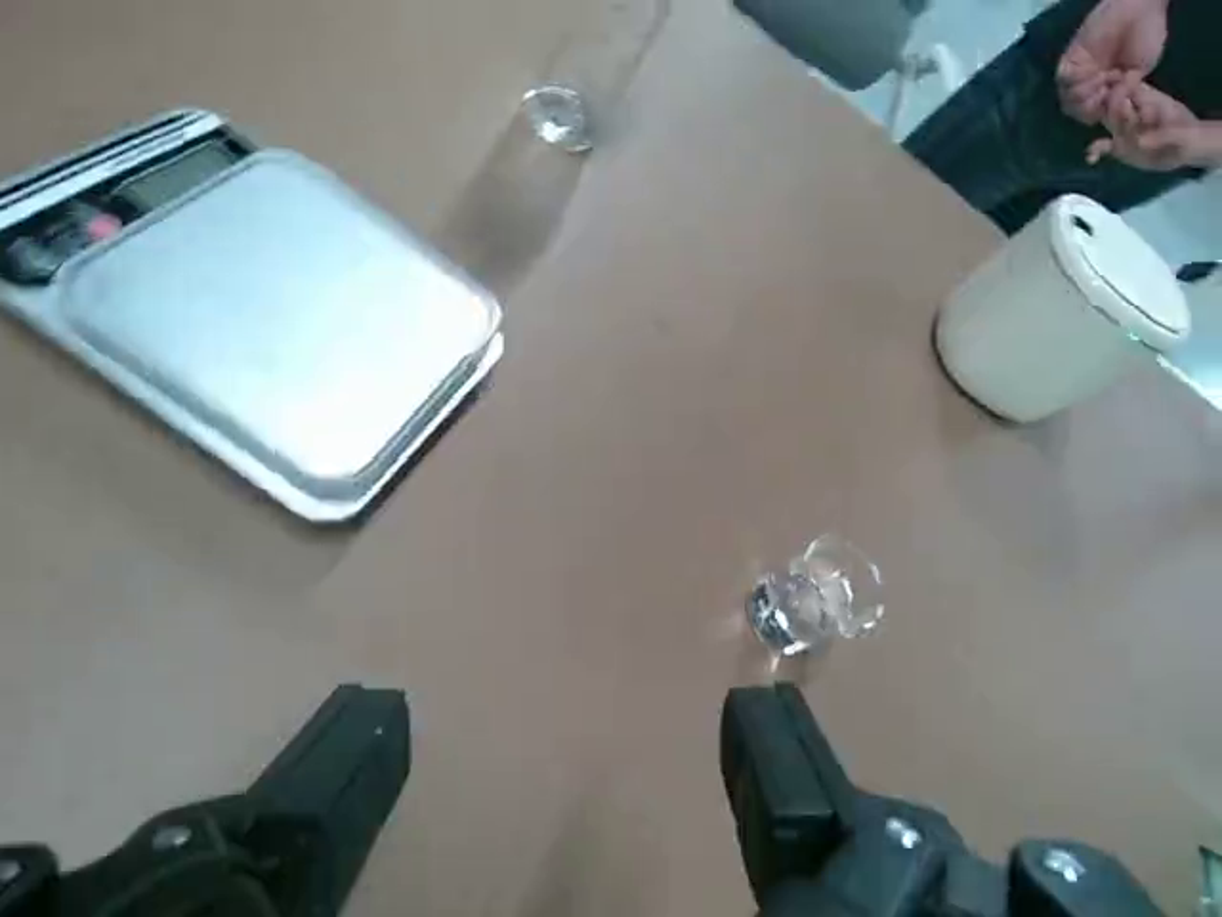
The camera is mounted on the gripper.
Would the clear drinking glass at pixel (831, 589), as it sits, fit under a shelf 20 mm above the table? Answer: no
